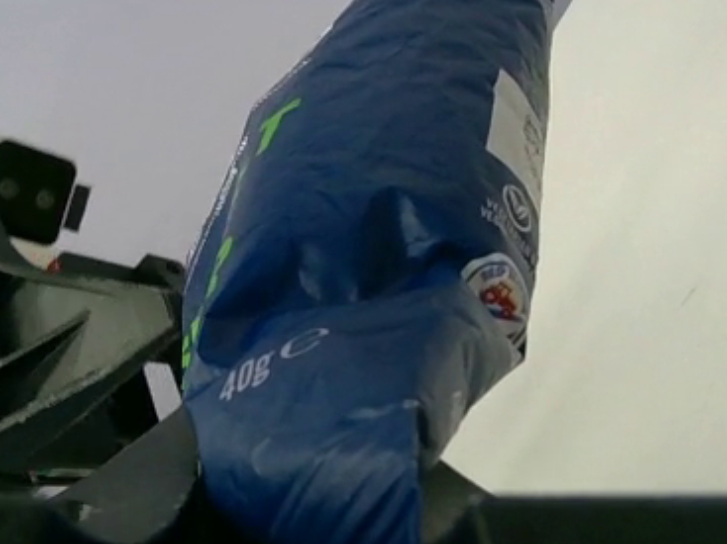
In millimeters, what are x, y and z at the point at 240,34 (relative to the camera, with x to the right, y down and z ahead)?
(-120, -232, 745)

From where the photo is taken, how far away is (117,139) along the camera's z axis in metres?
0.717

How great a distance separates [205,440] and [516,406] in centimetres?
53.0

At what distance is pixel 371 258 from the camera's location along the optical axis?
9.3 cm

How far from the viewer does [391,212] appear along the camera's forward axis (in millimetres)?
94

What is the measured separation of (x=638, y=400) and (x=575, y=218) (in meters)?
0.190

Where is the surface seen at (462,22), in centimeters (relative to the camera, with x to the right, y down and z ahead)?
(1.4, -3.6, 11.4)

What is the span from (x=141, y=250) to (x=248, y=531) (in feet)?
2.296

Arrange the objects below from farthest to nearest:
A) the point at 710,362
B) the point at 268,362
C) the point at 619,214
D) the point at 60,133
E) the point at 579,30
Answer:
the point at 579,30
the point at 60,133
the point at 619,214
the point at 710,362
the point at 268,362

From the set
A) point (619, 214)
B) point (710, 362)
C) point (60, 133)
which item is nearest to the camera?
point (710, 362)

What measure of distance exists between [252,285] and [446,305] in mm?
23

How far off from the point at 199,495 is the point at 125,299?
0.486ft

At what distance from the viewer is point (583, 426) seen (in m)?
0.534

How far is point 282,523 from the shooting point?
3.02 inches

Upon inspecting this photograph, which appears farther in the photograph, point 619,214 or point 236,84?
point 236,84

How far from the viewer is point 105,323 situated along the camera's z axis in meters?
0.223

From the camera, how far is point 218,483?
0.083 meters

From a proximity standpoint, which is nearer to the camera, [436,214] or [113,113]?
[436,214]

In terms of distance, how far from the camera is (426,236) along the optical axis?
0.309 ft

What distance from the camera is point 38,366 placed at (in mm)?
234

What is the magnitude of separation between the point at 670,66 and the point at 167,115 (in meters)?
0.446

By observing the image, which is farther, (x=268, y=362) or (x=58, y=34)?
(x=58, y=34)

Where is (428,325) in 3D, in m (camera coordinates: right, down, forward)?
(0.007, 0.006, 0.088)
